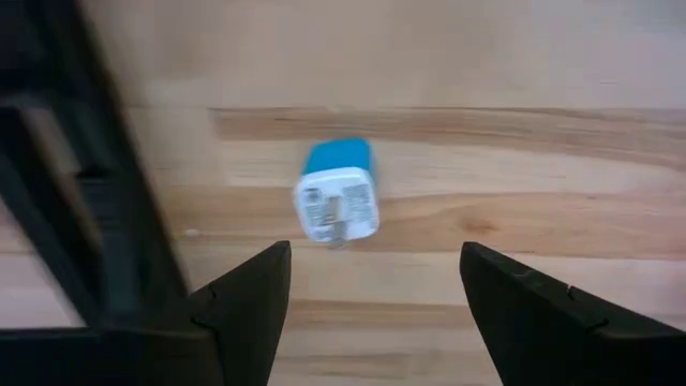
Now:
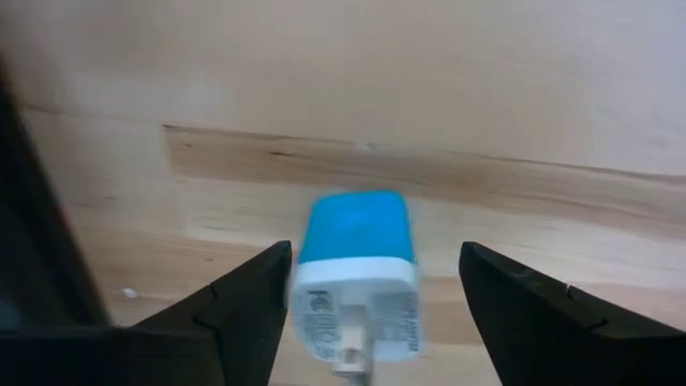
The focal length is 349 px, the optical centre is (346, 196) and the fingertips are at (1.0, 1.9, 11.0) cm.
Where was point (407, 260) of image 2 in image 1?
[364, 169]
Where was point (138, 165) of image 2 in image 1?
[195, 137]
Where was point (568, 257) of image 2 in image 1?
[481, 173]
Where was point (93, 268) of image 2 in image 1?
[167, 217]
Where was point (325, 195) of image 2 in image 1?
[316, 144]
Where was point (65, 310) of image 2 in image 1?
[160, 250]
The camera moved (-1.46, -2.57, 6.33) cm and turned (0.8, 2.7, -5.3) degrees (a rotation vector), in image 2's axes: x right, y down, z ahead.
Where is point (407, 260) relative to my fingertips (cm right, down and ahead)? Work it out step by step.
In image 1: (364, 169)
Lens distortion: small
With the camera's turn undone = (364, 169) rotated by (-0.8, -2.7, 5.3) degrees = (350, 175)
Disparity in y = 175 − 260 = -85 px
Pixels from centre = 175 − 196 = -21 px
Depth = (focal length × move down − pixels from centre × move ahead) / disparity = (349 × (-2.57) − (-21) × 6.33) / (-85) = (-896.93 − (-132.93)) / (-85) = -764 / (-85) = 9.0 cm
Right of the camera = (x − centre x) × depth / focal length = (407 − 346) × 9.0 / 349 = 1.6 cm
Down from the camera = (y − centre y) × depth / focal length = (260 − 196) × 9.0 / 349 = 1.7 cm
From the fingertips = (right, down, depth) − fingertips = (1.6, 1.7, 9.0) − (1.0, 1.9, 11.0) = (0.6, -0.2, -2.0) cm
Is that point where the fingertips would close? yes
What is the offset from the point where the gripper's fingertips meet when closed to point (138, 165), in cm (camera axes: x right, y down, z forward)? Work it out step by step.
In image 1: (195, 137)
Lens distortion: small
With the camera's turn undone = (195, 137) rotated by (-0.8, -2.7, 5.3) degrees = (182, 126)
Disparity in x = 182 − 138 = 44 px
Pixels from centre = 182 − 346 = -164 px
Depth = (focal length × move right − pixels from centre × move ahead) / disparity = (349 × (-1.46) − (-164) × 6.33) / 44 = (-509.54 − (-1038.12)) / 44 = 528.58 / 44 = 12.0 cm
Right of the camera = (x − centre x) × depth / focal length = (138 − 346) × 12.0 / 349 = -7.2 cm
Down from the camera = (y − centre y) × depth / focal length = (165 − 196) × 12.0 / 349 = -1.1 cm
From the fingertips = (right, down, depth) − fingertips = (-7.2, -1.1, 12.0) − (1.0, 1.9, 11.0) = (-8.2, -3.0, 1.0) cm
Is that point where the fingertips would close? no
